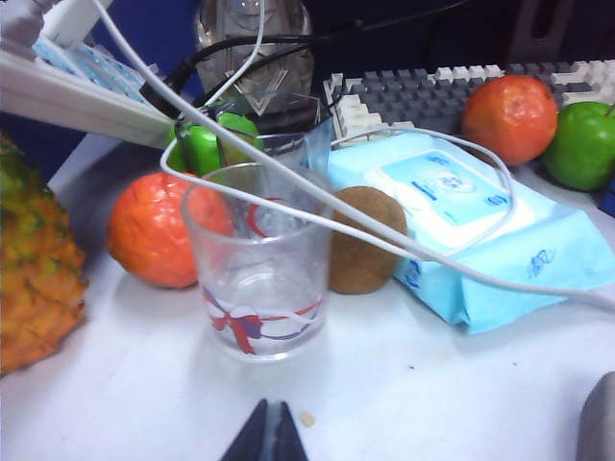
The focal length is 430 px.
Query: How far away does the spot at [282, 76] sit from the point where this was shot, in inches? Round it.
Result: 18 in or so.
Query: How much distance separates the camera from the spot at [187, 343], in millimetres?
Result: Estimated at 267 mm.
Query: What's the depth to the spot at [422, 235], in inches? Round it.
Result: That's 11 in.
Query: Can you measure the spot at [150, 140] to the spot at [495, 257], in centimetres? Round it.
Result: About 30 cm.
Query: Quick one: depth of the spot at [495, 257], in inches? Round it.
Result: Its depth is about 10 in.
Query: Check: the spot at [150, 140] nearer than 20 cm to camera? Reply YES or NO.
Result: NO
